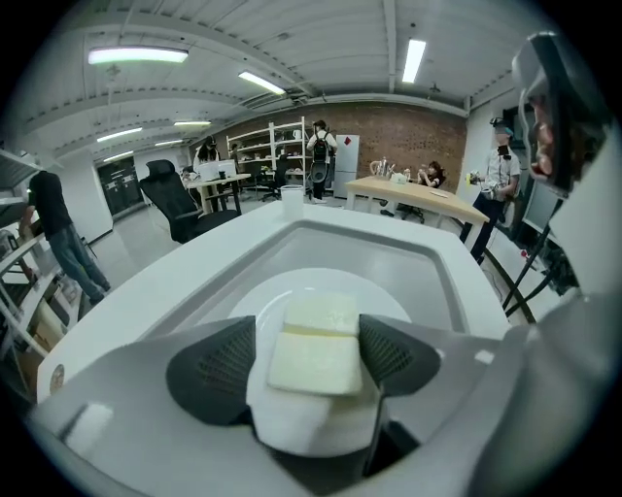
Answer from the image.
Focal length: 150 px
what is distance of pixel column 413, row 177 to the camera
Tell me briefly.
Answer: Its depth is about 2.88m.
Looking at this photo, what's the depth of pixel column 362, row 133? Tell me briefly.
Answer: Somewhere near 2.90m.
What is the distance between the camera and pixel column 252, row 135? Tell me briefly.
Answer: Looks like 3.53m.
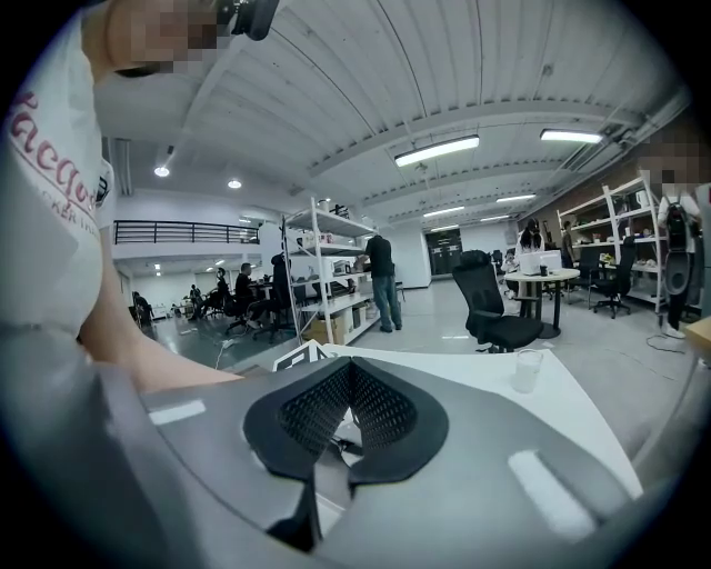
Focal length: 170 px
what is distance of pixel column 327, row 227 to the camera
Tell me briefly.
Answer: Its depth is about 2.46m.
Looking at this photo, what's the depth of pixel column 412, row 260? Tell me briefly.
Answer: Somewhere near 4.68m.
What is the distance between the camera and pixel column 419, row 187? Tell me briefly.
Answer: Looks like 3.28m.
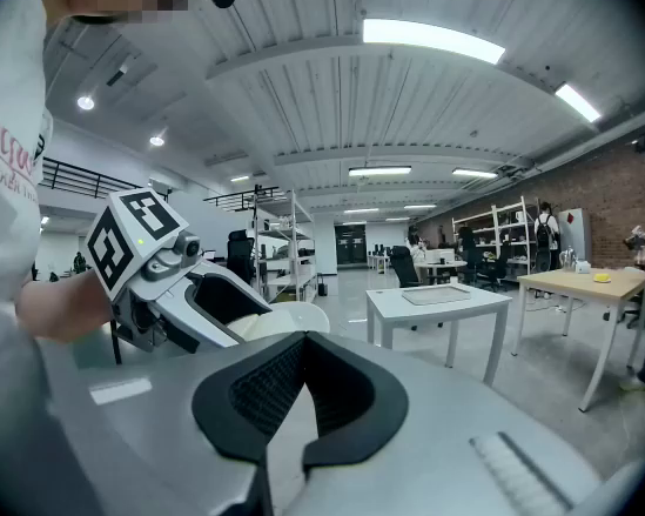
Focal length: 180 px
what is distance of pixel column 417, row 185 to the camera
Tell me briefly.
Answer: Its depth is about 4.29m.
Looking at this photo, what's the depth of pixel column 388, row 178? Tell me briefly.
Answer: Somewhere near 4.07m.
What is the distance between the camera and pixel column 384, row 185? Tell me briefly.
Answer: Looks like 4.38m.
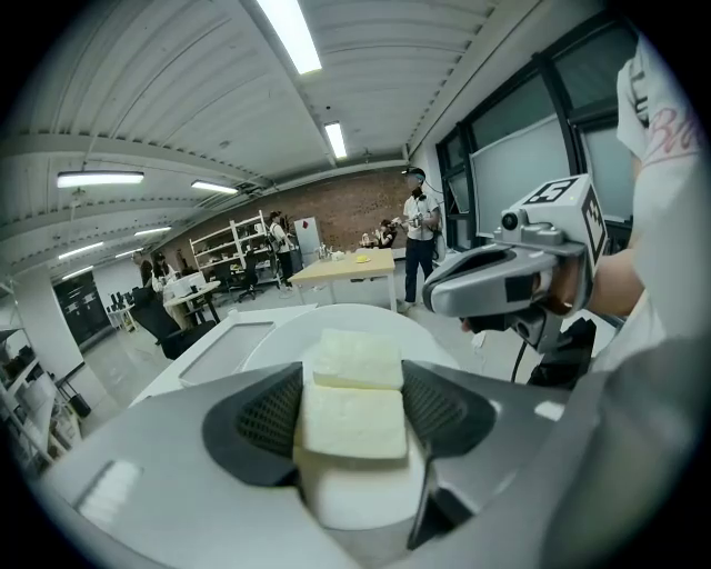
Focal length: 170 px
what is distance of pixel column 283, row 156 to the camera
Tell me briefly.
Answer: Its depth is about 2.73m.
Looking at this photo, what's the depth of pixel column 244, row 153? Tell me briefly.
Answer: Somewhere near 2.18m.
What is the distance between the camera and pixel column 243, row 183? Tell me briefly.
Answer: Looks like 3.28m.
